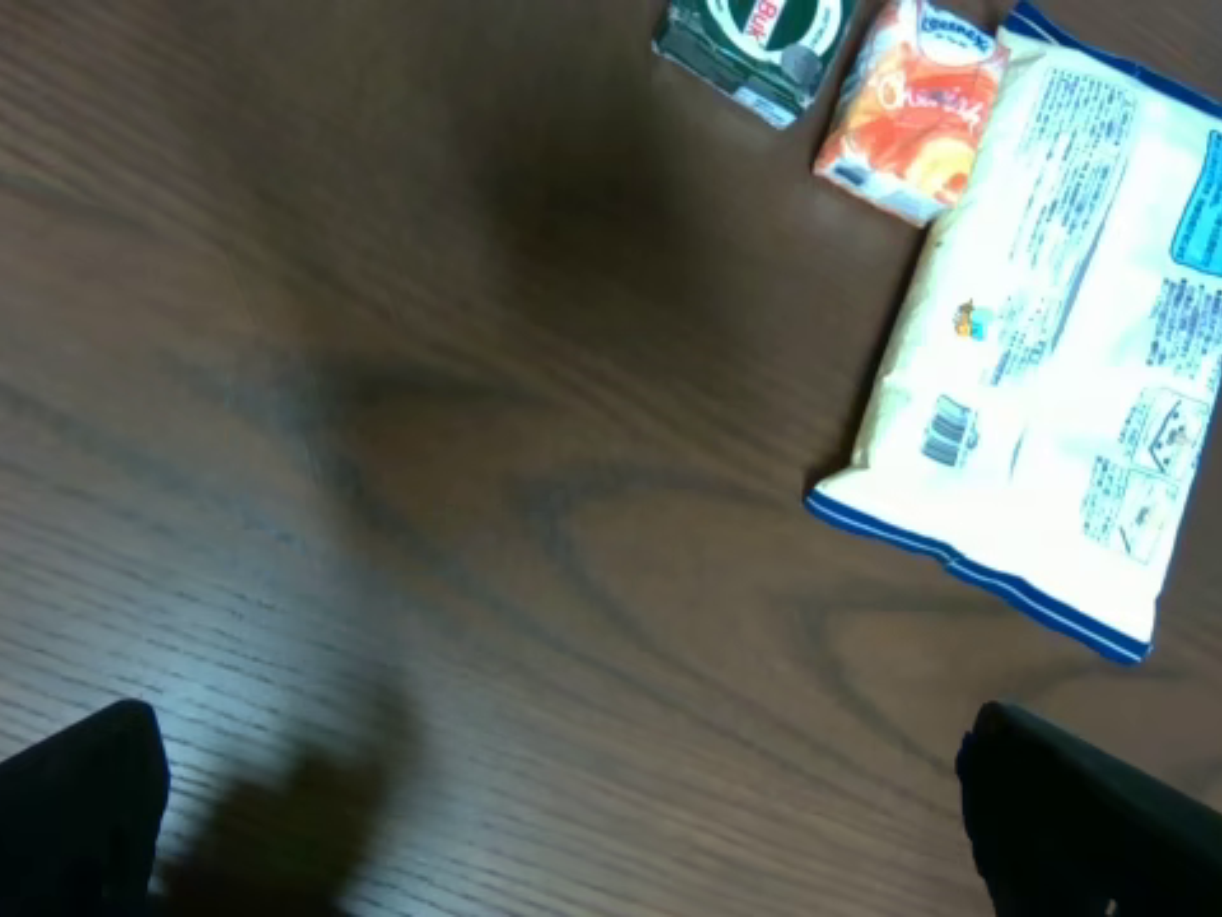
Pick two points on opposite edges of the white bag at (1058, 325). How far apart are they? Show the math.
Real size ≈ 11.6 cm
Edges: (920, 268), (1216, 391)
Apparent size = sqrt((1216 - 920)^2 + (391 - 268)^2) = 321 px
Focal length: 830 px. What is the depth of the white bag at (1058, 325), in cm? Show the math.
Depth = focal length * real size / apparent size = 830 * 11.6 / 321 = 30.0 cm
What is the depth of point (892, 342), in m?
0.31
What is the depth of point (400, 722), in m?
0.27
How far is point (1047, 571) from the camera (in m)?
0.30
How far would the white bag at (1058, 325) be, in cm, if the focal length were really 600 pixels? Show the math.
Depth = focal length * real size / apparent size = 600 * 11.6 / 321 = 21.7 cm
